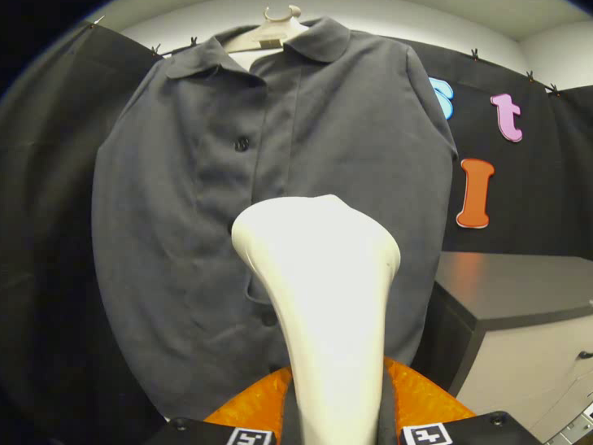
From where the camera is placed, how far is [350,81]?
0.289 meters

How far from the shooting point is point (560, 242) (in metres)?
0.890

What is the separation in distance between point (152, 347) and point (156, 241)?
16.1 centimetres

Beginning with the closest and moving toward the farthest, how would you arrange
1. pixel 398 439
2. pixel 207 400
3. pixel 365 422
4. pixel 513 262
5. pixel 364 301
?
pixel 398 439 → pixel 365 422 → pixel 364 301 → pixel 207 400 → pixel 513 262

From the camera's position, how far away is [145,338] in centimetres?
28.3

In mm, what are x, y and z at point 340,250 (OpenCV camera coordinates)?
(21, 15, 129)

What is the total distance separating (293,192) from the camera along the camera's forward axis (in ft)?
0.915

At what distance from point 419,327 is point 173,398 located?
34.6cm

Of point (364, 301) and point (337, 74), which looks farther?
point (337, 74)

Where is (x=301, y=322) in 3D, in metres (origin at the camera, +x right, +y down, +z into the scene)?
(0.001, 0.051, 0.111)

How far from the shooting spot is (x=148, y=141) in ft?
0.990

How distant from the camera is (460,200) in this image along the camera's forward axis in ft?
3.167

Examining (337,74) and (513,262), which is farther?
(513,262)

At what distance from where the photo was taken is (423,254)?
25.0 centimetres

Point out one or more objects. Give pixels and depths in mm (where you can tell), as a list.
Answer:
- pale plastic hanger (273, 32)
- cabinet (544, 317): 172 mm
- garment steamer (324, 308): 112 mm
- shirt (268, 194)

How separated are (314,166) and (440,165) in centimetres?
14.3

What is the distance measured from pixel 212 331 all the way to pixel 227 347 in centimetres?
2.7

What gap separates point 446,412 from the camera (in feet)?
0.203
